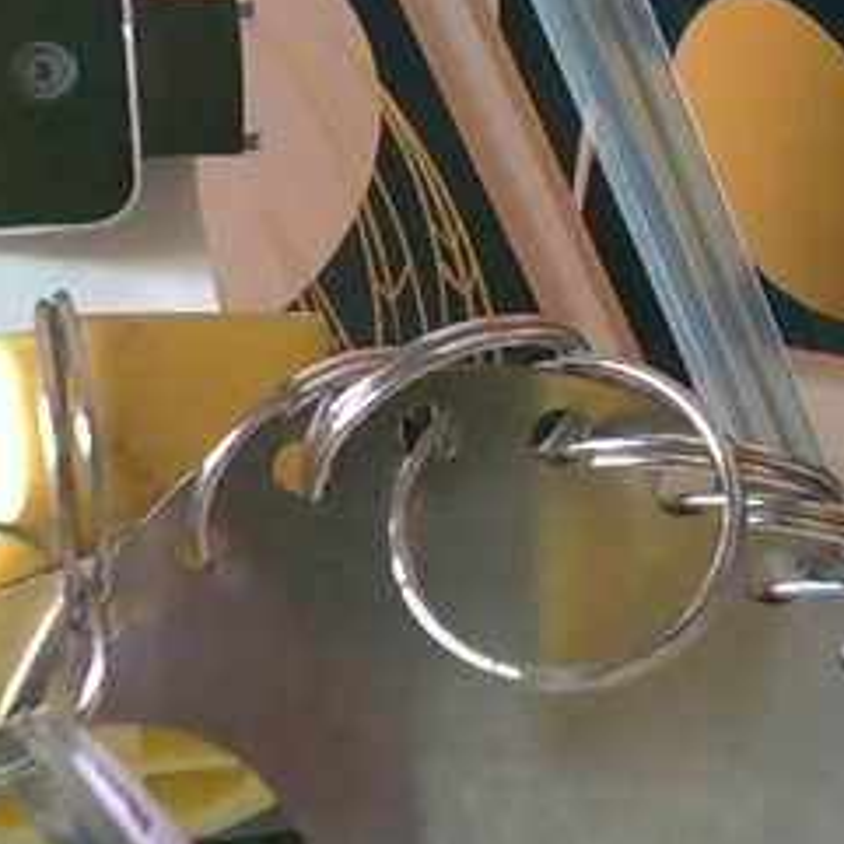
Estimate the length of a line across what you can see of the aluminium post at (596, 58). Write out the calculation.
Real size ~ 5.3 cm
Edge pixels: (563, 73), (660, 32)
Size in the image = sqrt((660 - 563)**2 + (73 - 32)**2) = 105 px
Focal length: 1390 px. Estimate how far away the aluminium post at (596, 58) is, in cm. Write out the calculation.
Depth = focal length * real size / size in the image = 1390 * 5.3 / 105 = 70.2 cm
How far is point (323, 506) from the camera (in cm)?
10.7
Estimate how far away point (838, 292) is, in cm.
70.8
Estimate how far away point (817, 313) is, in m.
0.74
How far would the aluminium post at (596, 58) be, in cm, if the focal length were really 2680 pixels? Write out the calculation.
Depth = focal length * real size / size in the image = 2680 * 5.3 / 105 = 135.3 cm
